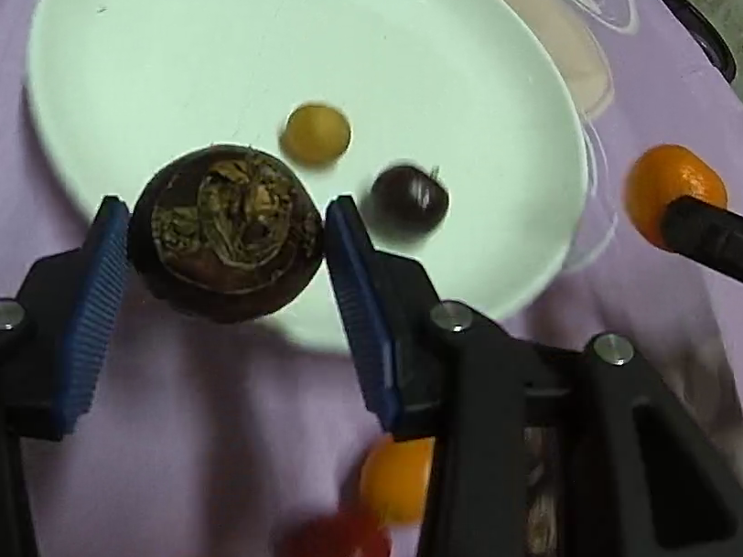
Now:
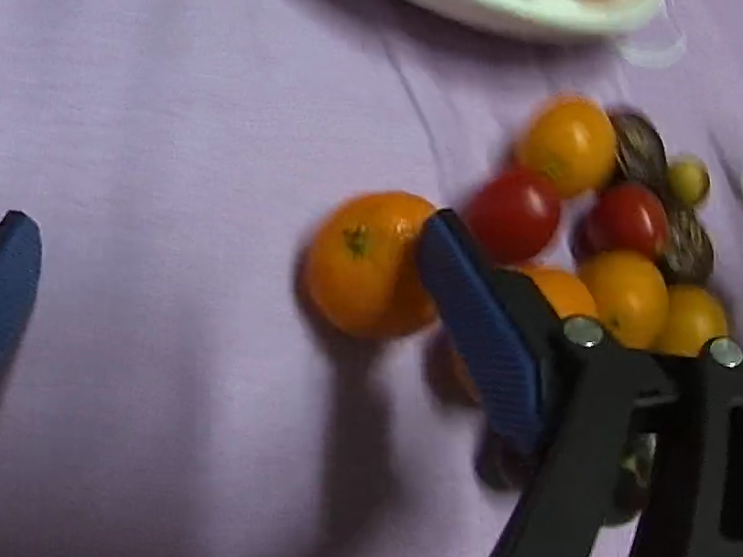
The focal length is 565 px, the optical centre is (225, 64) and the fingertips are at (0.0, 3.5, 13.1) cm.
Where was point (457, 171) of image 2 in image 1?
[295, 494]
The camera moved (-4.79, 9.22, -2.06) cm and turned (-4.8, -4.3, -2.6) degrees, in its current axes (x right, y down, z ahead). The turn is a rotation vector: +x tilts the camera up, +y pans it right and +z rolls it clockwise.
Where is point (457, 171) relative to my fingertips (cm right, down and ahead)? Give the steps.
In image 1: (295, 494)
Lens distortion: too large to triangulate
Depth by eye ≈ 17.1 cm
Right of the camera ≈ 7.6 cm
Down from the camera ≈ 3.5 cm
From the fingertips = (right, down, depth) - fingertips = (7.6, 3.5, 17.1) - (0.0, 3.5, 13.1) = (7.6, 0.0, 4.0) cm
Would the fingertips close on that exact spot? no
